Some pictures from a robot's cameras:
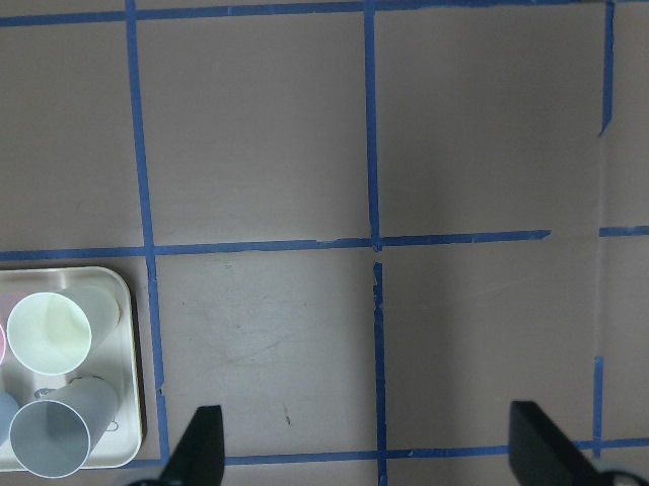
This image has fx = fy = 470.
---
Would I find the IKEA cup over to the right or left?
left
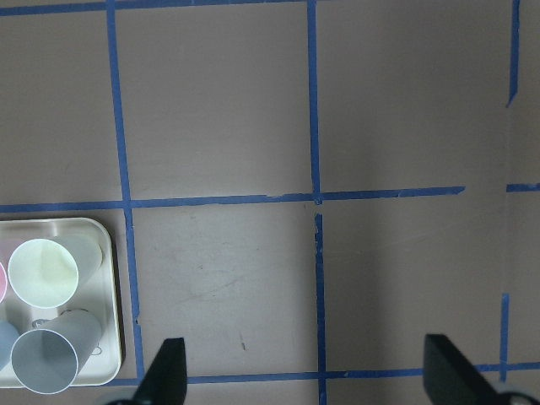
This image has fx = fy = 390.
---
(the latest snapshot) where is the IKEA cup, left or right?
left
